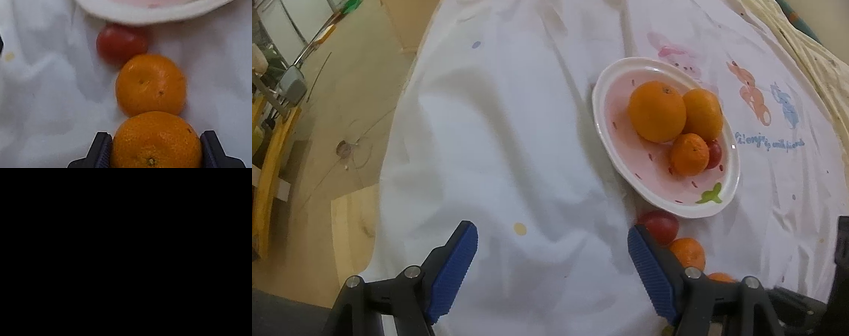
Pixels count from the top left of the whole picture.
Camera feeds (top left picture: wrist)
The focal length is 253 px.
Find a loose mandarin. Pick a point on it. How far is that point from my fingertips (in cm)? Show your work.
Where the fingertips would meet: at (158, 144), depth ≈ 12.9 cm
Loose mandarin: at (150, 85), depth ≈ 14.2 cm
Forward = object depth - fingertip depth = 14.2 - 12.9 = 1.3 cm
Right of the fingertips ≈ -0.4 cm
Down from the fingertips ≈ -3.1 cm
Distance = √(forward² + right² + down²) = √(1.3² + (-0.4)² + (-3.1)²) = 3.4 cm
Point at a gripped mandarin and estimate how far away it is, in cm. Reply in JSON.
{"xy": [156, 156], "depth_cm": 10.4}
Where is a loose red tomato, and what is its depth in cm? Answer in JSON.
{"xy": [121, 44], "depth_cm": 16.5}
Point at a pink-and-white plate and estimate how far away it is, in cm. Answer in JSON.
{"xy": [125, 3], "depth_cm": 17.5}
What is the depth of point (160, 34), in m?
0.171
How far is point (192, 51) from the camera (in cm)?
16.1
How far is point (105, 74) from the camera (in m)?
0.183
